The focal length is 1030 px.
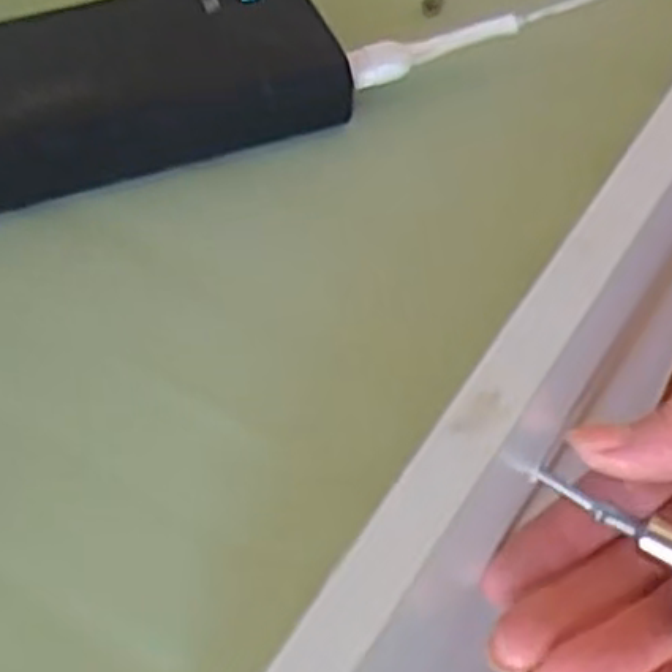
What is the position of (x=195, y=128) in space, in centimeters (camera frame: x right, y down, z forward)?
(-4.2, -6.2, 30.4)

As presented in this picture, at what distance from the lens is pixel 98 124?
295 mm

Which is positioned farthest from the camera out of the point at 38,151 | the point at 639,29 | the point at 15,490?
the point at 639,29

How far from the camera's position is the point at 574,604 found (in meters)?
0.245

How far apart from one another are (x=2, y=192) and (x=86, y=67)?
0.044 metres

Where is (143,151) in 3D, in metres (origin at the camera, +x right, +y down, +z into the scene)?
(-0.057, -0.055, 0.303)

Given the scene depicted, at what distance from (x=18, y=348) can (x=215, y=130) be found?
8.8 centimetres

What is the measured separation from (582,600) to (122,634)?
10.8 centimetres

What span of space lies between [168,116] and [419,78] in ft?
0.271

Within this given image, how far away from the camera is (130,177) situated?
11.99 inches

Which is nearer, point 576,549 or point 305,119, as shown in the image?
point 576,549

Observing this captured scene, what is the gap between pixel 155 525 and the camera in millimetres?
240

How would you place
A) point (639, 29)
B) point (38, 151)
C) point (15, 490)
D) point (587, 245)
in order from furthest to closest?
point (639, 29)
point (38, 151)
point (15, 490)
point (587, 245)

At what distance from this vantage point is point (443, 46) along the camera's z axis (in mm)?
325

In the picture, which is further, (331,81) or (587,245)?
(331,81)

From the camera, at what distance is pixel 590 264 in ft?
0.698

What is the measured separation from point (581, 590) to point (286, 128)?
15.8cm

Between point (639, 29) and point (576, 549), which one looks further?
point (639, 29)

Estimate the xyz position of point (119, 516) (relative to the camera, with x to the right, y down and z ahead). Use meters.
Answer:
(-0.051, 0.042, 0.240)

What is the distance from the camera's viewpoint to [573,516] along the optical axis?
0.254 meters

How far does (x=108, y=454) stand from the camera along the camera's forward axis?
0.252 meters

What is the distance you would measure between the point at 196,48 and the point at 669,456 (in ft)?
0.585

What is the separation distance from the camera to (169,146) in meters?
0.305
